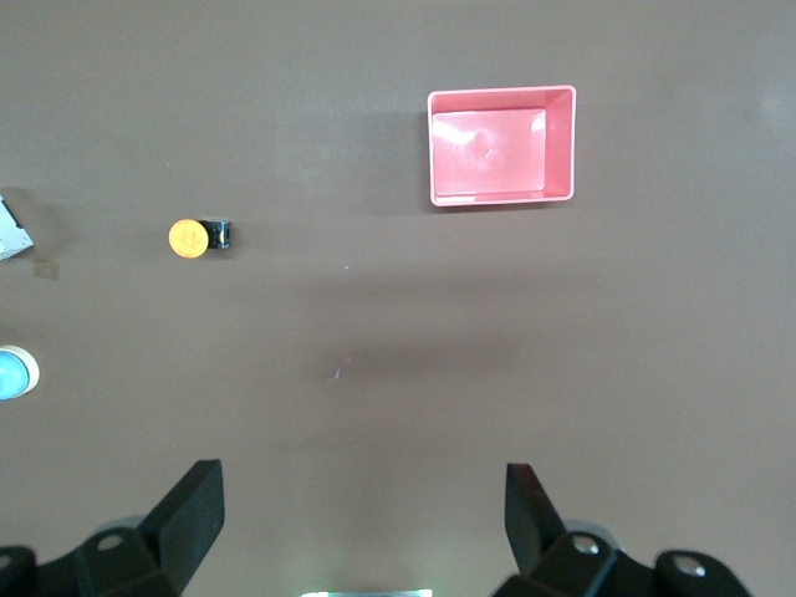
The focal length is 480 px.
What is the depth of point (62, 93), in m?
0.524
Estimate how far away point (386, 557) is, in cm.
65.1
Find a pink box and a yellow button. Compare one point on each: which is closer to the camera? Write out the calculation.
Pink box: pixel (501, 143), depth ≈ 54.2 cm
Yellow button: pixel (189, 239), depth ≈ 48.3 cm
Comparison: 48.3 < 54.2
Closer: yellow button
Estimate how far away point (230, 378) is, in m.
0.595
